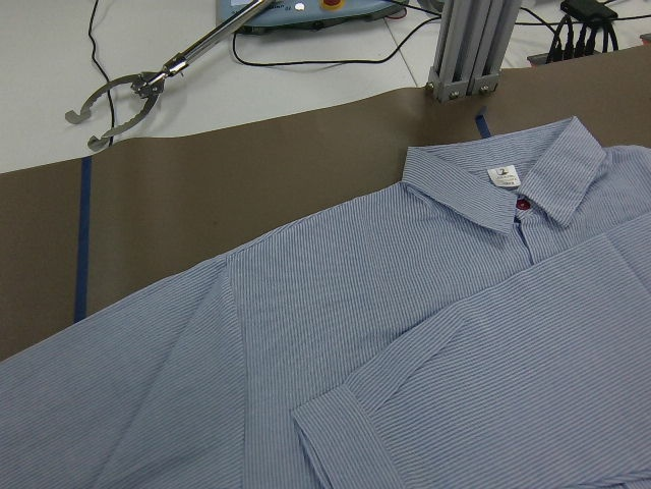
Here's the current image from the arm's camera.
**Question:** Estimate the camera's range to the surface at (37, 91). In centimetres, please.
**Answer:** 69.4

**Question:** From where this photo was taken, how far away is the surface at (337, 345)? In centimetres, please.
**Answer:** 36.5

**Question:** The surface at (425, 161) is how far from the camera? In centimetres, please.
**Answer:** 44.4

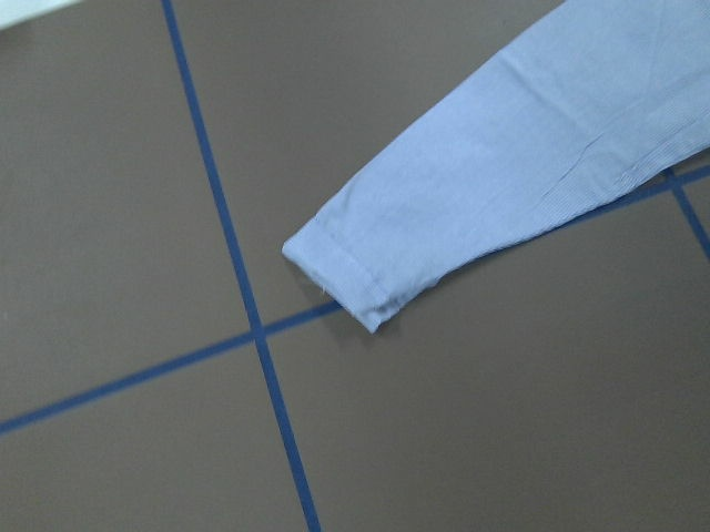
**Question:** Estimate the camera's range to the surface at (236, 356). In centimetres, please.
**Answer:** 40.7

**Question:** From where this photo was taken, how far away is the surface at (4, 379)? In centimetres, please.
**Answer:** 41.4

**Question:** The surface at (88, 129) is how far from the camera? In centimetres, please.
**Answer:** 47.2

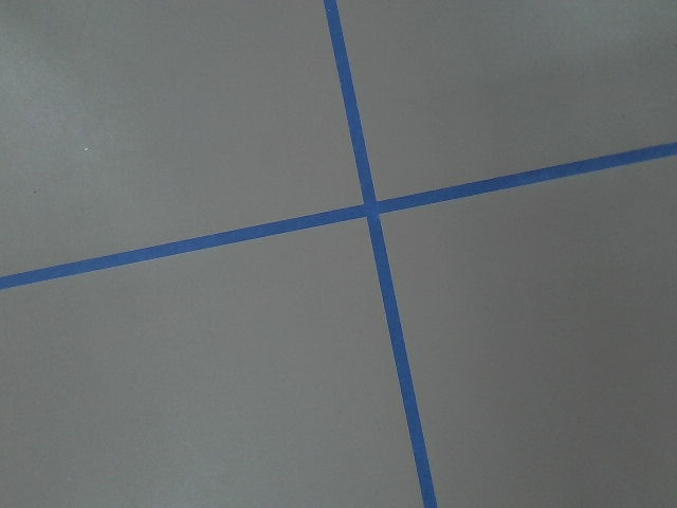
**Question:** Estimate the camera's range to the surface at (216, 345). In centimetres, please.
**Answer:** 39.2

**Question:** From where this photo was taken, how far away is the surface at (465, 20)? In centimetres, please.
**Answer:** 39.2

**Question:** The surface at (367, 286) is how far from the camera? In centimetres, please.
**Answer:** 38.7

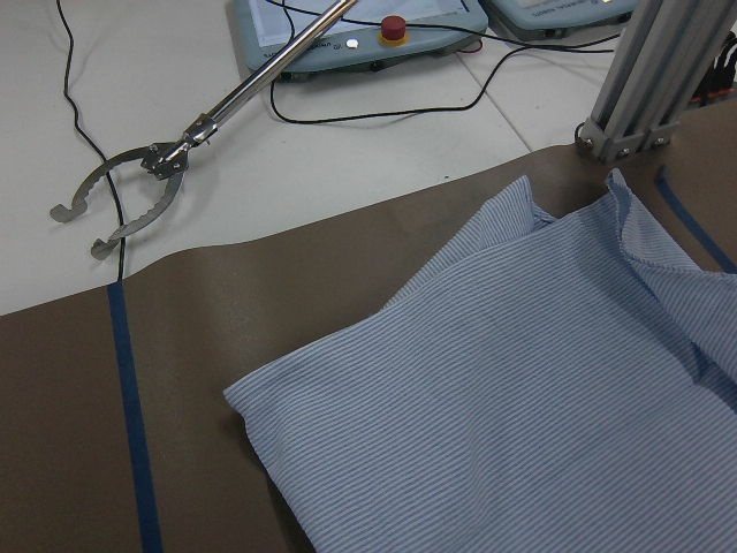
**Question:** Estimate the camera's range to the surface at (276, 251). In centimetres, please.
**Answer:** 37.8

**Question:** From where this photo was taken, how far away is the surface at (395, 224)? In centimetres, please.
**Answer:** 39.1

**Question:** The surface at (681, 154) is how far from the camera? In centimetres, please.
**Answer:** 42.2

